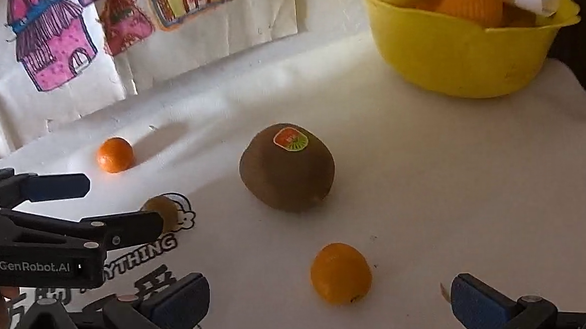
Based on this photo, what's the distance between the bowl at (446, 55) and the bright orange fruit at (340, 274)? Measure in centimeters. Answer: 18.3 cm.
What's the grasp width for the bright orange fruit at (340, 274)? Measure in centimeters. Answer: 3.2 cm.
Compare the bowl with the bright orange fruit at (340, 274): which one is closer to the camera? Answer: The bright orange fruit.
How wide is the large kiwi where the fingers would close on it? Measure in centimeters. Answer: 6.2 cm.
